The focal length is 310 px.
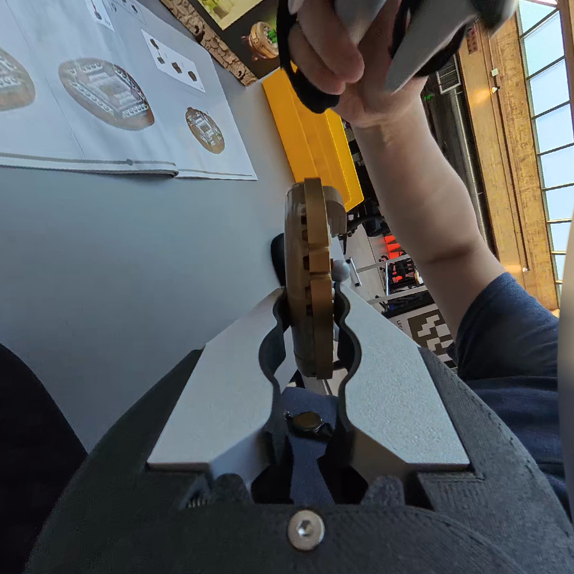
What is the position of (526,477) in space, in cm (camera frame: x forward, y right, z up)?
(5.3, 4.8, -3.8)

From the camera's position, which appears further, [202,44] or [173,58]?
[202,44]

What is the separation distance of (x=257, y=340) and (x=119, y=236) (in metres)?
0.199

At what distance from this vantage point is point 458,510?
1.94 inches

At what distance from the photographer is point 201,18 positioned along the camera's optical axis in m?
0.431

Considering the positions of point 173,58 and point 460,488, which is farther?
point 173,58

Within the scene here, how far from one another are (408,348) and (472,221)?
34.7cm

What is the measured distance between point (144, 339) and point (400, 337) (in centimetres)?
20.5

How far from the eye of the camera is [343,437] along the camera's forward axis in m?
0.070

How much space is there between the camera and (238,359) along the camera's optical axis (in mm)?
91

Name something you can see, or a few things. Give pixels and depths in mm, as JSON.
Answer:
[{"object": "open instruction booklet", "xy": [87, 80], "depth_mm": 259}, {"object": "lego box", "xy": [226, 9], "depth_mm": 427}, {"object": "grey table", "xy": [107, 247], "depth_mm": 239}]

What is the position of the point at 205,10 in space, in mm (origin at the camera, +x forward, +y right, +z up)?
(423, -95, 333)

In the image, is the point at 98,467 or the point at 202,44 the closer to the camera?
the point at 98,467

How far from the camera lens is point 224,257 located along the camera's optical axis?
1.191 feet

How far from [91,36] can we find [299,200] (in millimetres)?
255

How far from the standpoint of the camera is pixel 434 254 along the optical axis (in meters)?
0.387

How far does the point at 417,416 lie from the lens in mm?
68

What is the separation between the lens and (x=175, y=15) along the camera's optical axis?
1.376 ft
